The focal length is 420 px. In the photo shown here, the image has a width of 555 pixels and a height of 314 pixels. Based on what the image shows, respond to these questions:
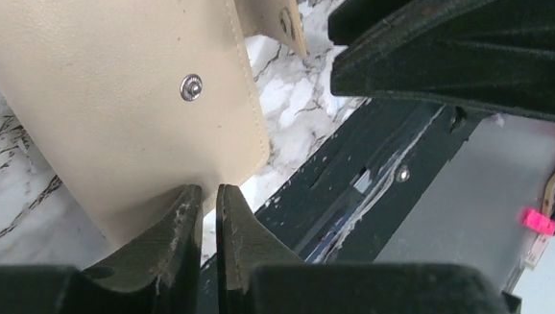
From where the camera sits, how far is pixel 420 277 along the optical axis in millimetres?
36

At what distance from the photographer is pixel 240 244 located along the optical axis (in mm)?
90

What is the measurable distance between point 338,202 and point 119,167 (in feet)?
0.530

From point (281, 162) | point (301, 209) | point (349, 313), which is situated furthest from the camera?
point (301, 209)

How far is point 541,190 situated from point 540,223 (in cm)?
5.1

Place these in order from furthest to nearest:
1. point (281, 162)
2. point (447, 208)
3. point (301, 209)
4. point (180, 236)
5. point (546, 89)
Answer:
point (447, 208)
point (301, 209)
point (281, 162)
point (546, 89)
point (180, 236)

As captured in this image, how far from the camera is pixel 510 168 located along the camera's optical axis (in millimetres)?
514

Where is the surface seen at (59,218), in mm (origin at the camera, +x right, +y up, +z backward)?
(-72, -21, -132)

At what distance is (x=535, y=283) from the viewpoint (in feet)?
7.356

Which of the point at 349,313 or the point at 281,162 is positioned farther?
the point at 281,162

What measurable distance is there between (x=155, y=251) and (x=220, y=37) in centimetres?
7.5

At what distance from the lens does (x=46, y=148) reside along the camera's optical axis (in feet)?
0.357

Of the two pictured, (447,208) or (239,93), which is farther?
(447,208)

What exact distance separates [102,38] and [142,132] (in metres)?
0.031

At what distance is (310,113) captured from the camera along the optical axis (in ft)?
0.706

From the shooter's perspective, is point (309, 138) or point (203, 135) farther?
point (309, 138)

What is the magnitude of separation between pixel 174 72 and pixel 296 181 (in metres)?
0.114

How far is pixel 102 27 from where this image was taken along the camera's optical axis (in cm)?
10.4

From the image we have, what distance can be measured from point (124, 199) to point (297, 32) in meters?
0.078

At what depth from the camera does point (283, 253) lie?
87mm

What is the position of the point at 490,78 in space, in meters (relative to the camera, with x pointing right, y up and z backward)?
(0.066, 0.025, -0.136)

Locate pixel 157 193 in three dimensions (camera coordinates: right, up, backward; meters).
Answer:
(-0.040, -0.012, -0.138)

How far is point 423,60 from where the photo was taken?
13.2cm
